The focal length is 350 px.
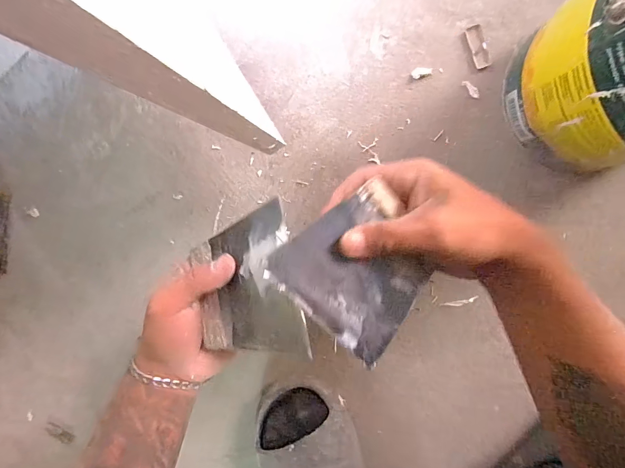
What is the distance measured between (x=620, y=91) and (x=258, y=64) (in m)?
0.325

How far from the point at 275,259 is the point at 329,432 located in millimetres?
258

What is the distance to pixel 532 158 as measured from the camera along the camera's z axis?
36.3 centimetres

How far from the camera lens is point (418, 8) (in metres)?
0.374

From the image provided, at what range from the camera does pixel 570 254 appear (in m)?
0.378

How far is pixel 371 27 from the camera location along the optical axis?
0.383 meters

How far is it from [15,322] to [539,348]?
1.973 feet

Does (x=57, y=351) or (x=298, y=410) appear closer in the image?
(x=298, y=410)

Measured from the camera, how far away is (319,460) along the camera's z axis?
37.1cm

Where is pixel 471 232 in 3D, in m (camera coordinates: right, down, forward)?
(0.100, -0.001, 0.221)

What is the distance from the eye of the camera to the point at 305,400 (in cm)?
39.4

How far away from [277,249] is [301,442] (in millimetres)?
265

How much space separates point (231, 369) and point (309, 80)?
1.154 ft

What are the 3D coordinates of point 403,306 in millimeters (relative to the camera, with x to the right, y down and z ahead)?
(66, 53, 257)

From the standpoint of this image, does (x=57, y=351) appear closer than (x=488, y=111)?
No

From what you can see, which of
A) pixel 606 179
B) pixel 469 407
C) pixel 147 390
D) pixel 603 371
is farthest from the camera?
pixel 469 407

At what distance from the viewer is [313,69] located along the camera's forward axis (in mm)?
392

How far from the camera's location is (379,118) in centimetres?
38.8

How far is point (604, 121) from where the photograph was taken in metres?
0.246

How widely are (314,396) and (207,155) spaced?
0.303m

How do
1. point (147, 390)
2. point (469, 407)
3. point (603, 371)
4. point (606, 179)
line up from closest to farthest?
point (603, 371)
point (147, 390)
point (606, 179)
point (469, 407)

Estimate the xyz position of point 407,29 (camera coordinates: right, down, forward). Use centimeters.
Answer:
(10.2, -22.0, 37.8)

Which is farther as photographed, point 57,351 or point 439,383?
point 57,351
